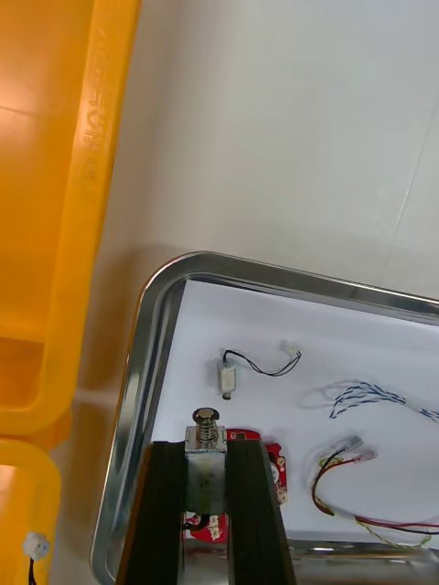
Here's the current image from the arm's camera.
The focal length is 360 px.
Question: Between pixel (177, 271) and pixel (381, 407), what's the distance, in centimetres?
Answer: Around 20.7 centimeters.

Question: How far does pixel (423, 19) lie from the point of view of this shot, in centimetres?
Answer: Pixel (423, 19) sits about 22.6 centimeters away.

Question: I'd like to know the distance between pixel (246, 153) and pixel (161, 234). [centimetres]
Answer: Approximately 7.5 centimeters.

